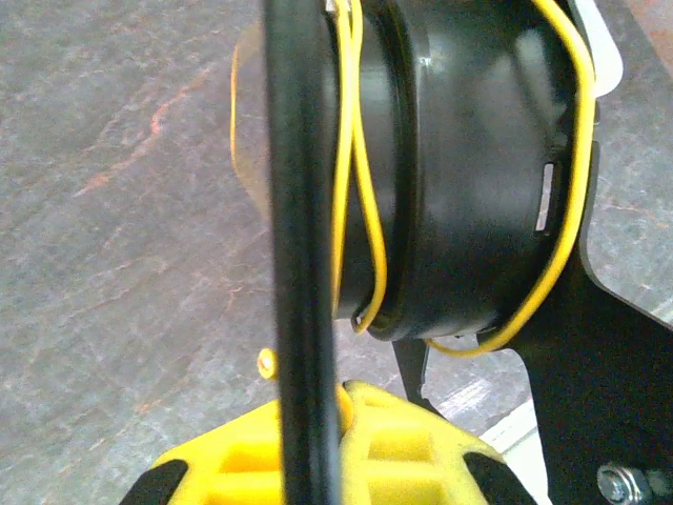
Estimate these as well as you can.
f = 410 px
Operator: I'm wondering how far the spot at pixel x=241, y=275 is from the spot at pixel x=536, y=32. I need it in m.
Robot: 0.33 m
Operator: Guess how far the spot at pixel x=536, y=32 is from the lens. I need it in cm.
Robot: 10 cm
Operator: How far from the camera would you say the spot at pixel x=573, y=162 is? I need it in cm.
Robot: 9 cm
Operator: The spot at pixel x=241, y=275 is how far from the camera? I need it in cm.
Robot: 39 cm
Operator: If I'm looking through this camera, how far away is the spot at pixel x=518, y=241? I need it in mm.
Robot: 101 mm
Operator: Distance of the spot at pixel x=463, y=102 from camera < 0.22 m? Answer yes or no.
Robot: yes
